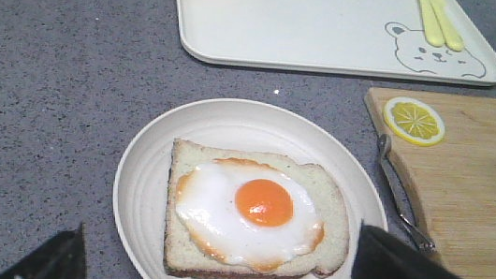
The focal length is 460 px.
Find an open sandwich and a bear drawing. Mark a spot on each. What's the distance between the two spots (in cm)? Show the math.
Open sandwich: at (255, 213), depth ~ 31.6 cm
Bear drawing: at (434, 51), depth ~ 53.8 cm
Offset in the image plane ~ 27.7 cm
Depth offset = 53.8 - 31.6 = 22.2 cm
Total distance = sqrt(offset in the image plane**2 + depth offset**2) = sqrt(27.7**2 + 22.2**2) = 35.5 cm
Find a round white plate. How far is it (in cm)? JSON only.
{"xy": [143, 200], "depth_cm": 32.8}
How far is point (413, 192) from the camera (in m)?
0.380
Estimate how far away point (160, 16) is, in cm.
47.9
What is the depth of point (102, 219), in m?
0.319
